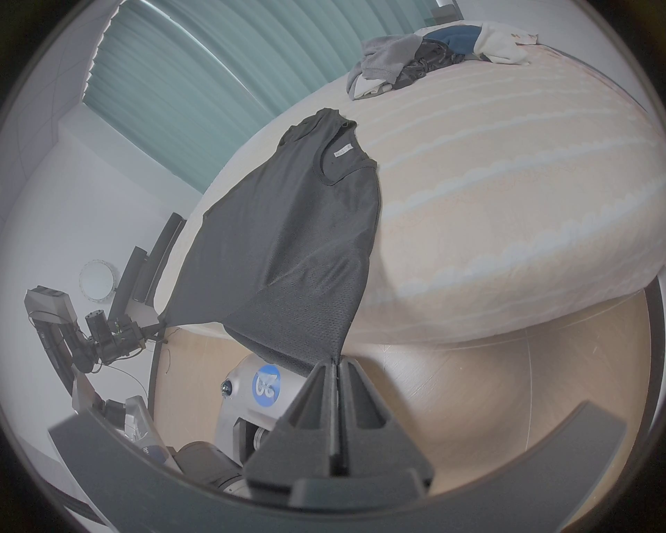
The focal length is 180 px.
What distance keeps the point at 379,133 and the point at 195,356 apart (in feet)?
5.374

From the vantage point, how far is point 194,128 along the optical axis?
132.8 centimetres

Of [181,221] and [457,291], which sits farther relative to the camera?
[181,221]

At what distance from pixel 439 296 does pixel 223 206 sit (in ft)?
1.880

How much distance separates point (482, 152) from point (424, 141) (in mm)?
73

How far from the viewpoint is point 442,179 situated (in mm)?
143

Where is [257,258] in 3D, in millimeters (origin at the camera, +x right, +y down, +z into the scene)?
(-111, -12, 252)

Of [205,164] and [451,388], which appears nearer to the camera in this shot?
[451,388]

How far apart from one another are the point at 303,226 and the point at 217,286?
0.211 m

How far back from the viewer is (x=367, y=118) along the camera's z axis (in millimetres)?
282

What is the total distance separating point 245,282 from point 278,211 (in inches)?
4.70

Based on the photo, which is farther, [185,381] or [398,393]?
[185,381]

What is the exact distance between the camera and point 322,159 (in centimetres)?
27.1

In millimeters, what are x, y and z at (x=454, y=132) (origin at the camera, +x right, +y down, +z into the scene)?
(146, -160, 157)

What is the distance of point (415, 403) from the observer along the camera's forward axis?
1.219 feet

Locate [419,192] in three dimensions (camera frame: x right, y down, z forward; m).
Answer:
(0.083, -0.070, 0.152)

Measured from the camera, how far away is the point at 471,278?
0.117 metres

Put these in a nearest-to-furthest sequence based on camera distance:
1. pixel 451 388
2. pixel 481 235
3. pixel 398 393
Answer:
pixel 481 235 < pixel 451 388 < pixel 398 393

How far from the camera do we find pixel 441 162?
151 millimetres

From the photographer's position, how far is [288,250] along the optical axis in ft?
0.725

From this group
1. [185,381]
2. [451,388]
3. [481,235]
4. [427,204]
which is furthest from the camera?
[185,381]

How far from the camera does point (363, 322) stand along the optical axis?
19.0cm

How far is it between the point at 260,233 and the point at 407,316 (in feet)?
0.799
